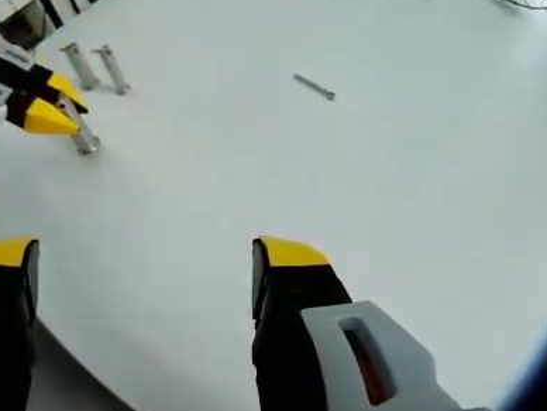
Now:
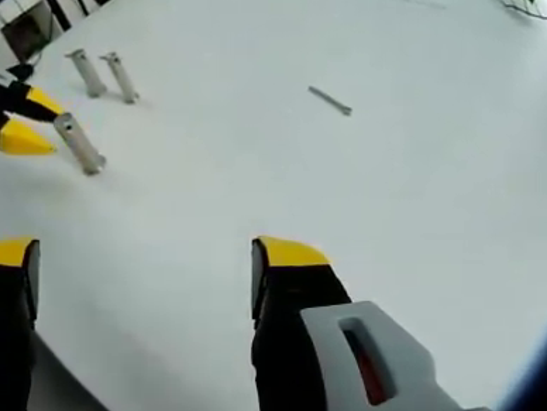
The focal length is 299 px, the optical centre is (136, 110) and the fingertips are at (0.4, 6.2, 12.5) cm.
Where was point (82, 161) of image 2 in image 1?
[81, 153]
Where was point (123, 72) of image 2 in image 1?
[115, 64]
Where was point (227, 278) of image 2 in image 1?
[227, 276]
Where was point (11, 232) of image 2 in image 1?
[12, 230]
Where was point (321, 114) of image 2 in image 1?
[310, 104]
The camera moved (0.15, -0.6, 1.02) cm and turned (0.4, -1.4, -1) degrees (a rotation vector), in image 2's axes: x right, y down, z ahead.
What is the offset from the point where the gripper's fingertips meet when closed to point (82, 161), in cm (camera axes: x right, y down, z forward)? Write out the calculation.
Same point in image 1: (81, 153)
Lens distortion: small
Corrected for the turn = (81, 153) rotated by (-0.4, 1.4, 1) degrees = (88, 154)
Disparity in y = 154 − 161 = -7 px, too small to triangulate
Depth by eye ≈ 27.4 cm
Right of the camera = (x − centre x) × depth / focal length = (82 − 136) × 27.4 / 299 = -4.9 cm
Down from the camera = (y − centre y) × depth / focal length = (161 − 110) × 27.4 / 299 = 4.7 cm
From the fingertips = (right, down, depth) − fingertips = (-4.9, 4.7, 27.4) − (0.4, 6.2, 12.5) = (-5.3, -1.5, 14.9) cm
Would the fingertips close on that exact spot? no
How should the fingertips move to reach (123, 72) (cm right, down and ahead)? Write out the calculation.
Same point in image 1: (115, 64)
Lens distortion: small
Corrected for the turn = (115, 64) rotated by (-0.4, 1.4, 1) degrees = (123, 66)
Disparity in y = 66 − 72 = -6 px, too small to triangulate
Depth by eye ≈ 32.7 cm
Right of the camera = (x − centre x) × depth / focal length = (123 − 136) × 32.7 / 299 = -1.4 cm
Down from the camera = (y − centre y) × depth / focal length = (72 − 110) × 32.7 / 299 = -4.2 cm
From the fingertips = (right, down, depth) − fingertips = (-1.4, -4.2, 32.7) − (0.4, 6.2, 12.5) = (-1.8, -10.4, 20.2) cm
Would the fingertips close on that exact spot? no
